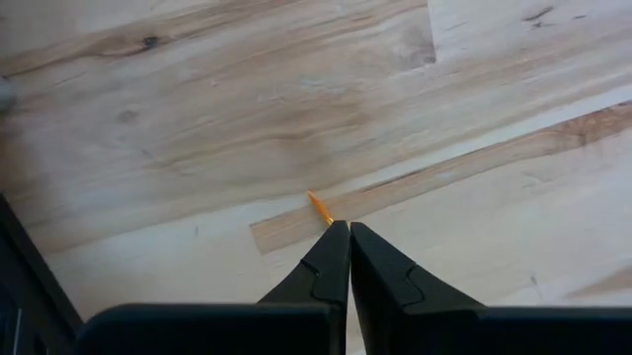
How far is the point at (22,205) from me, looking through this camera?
approximately 12.0 cm

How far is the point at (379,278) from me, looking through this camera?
approximately 6.6 cm

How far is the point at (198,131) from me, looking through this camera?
approximately 12.6 cm

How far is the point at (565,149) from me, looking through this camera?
approximately 16.4 cm

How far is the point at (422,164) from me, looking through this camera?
approximately 15.0 cm

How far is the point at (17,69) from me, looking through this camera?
approximately 10.8 cm

